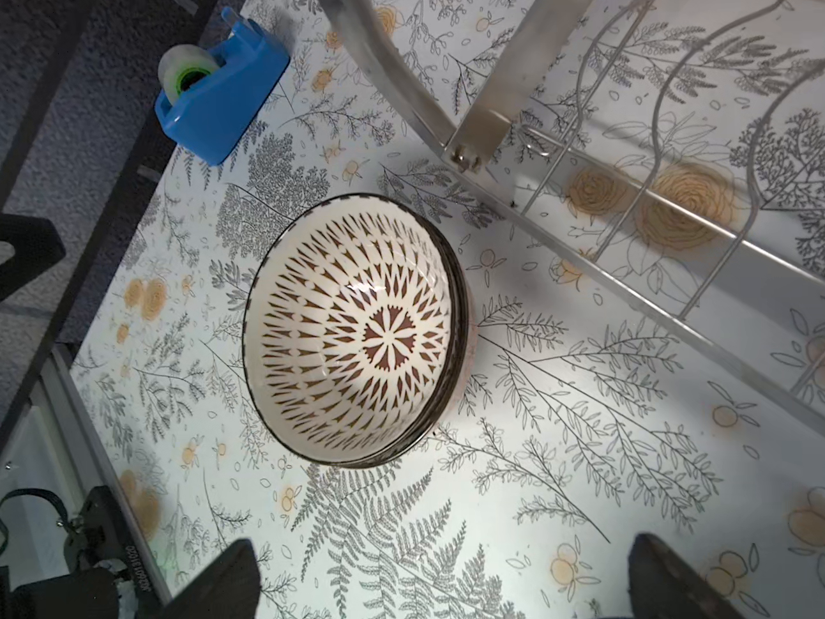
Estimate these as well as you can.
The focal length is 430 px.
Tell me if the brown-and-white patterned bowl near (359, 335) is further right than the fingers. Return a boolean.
False
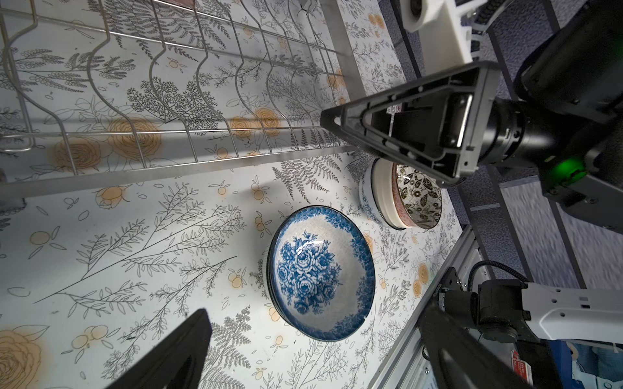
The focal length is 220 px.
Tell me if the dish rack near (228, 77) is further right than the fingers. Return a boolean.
False
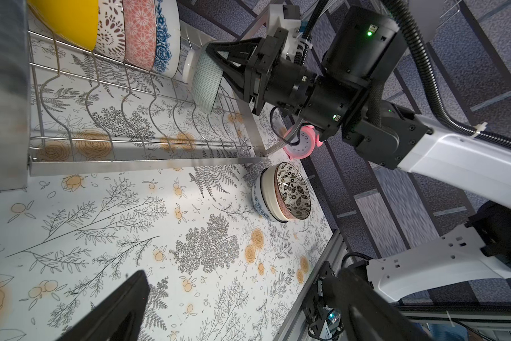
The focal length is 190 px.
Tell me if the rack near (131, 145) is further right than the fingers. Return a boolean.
False
